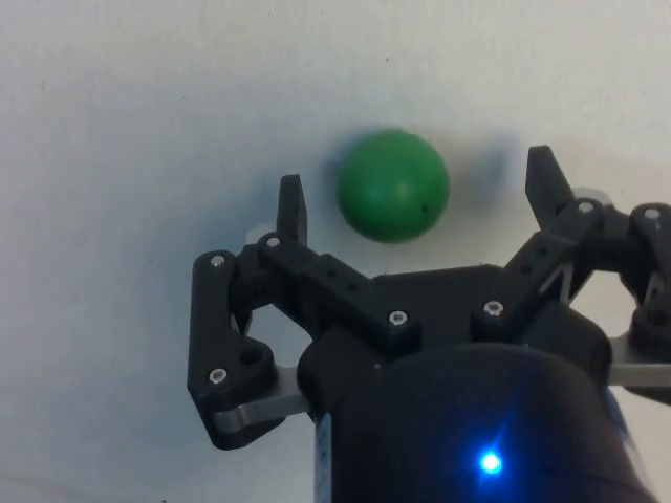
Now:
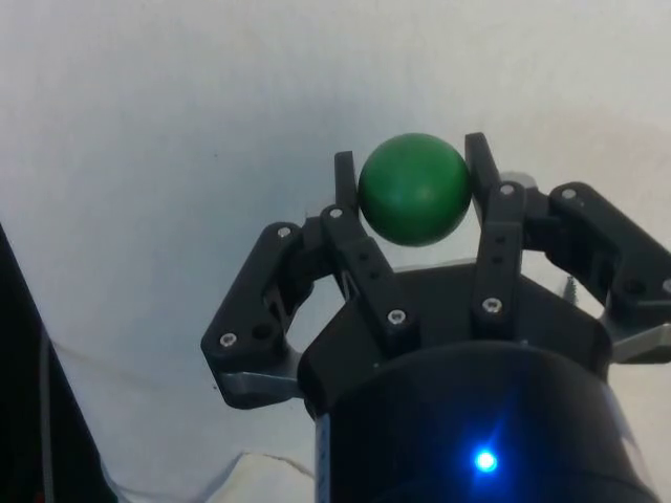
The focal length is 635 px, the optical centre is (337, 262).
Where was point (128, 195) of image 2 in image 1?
[40, 306]
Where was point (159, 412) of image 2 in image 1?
out of view
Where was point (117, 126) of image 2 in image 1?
[19, 229]
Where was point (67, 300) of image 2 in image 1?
out of view
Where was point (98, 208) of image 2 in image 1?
[3, 321]
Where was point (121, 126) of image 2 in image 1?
[24, 229]
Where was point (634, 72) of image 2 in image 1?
out of view
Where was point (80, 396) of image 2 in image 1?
out of view
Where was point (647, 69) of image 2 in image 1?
out of view
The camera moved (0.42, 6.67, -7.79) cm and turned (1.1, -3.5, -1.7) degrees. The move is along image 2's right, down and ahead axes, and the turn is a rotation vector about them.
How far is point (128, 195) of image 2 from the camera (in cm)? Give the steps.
Match in image 1: (40, 306)
Lens distortion: small
Without the rotation = (40, 306) rotated by (-1.1, 3.5, 1.7) degrees = (84, 309)
Parallax in y = 309 − 195 = 114 px
Pixels from centre = 309 − 262 = 47 px
Depth = (focal length × move down − pixels from centre × move ahead) / parallax = (635 × 6.67 − 47 × (-7.79)) / 114 = (4235.45 − (-366.13)) / 114 = 4601.58 / 114 = 40.4 cm
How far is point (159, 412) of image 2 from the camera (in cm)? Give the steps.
Match in image 1: out of view, so can't triangulate
Depth by eye ≈ 54.8 cm
